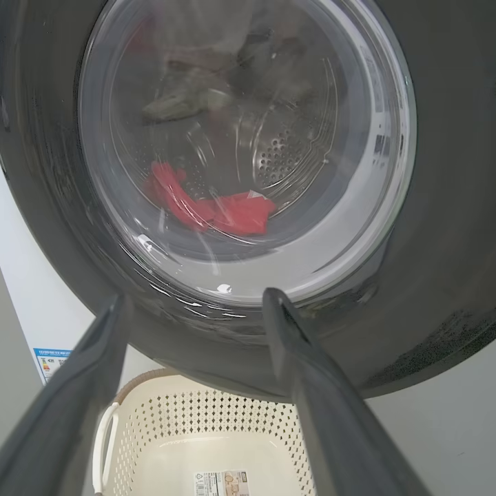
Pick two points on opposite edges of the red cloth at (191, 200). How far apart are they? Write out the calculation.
Physical span ≈ 17.2 cm
Edges: (147, 185), (265, 225)
Span in pixels = √((265 − 147)² + (225 − 185)²) = 125 px
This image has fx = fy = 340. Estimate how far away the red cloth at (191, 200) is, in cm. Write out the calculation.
Distance from the camera = focal length × physical span ÷ span in pixels = 340 × 17.2 ÷ 125 = 46.8 cm
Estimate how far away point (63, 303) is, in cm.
47.2
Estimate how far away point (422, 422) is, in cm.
57.0
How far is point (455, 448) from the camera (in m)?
0.532
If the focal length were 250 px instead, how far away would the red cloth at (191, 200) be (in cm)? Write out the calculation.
Distance from the camera = focal length × physical span ÷ span in pixels = 250 × 17.2 ÷ 125 = 34.4 cm
